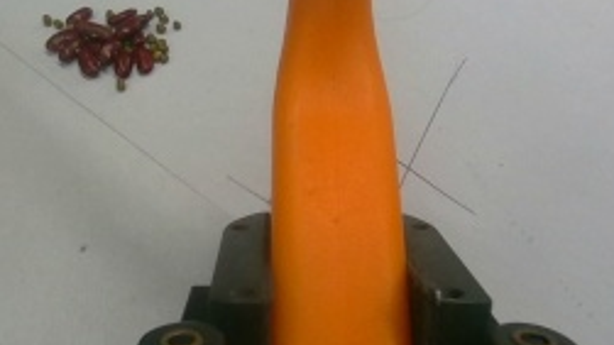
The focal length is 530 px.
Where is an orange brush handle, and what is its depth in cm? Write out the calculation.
Position in the image: (331, 179)
Edges: (271, 229), (403, 226)
Apparent size = √((403 − 271)² + (229 − 226)²) = 132 px
Actual size ≈ 2.2 cm
Depth = focal length × actual size / apparent size = 530 × 2.2 / 132 = 8.8 cm
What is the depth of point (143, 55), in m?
0.252
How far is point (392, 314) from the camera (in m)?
0.083
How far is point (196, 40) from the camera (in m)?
0.263
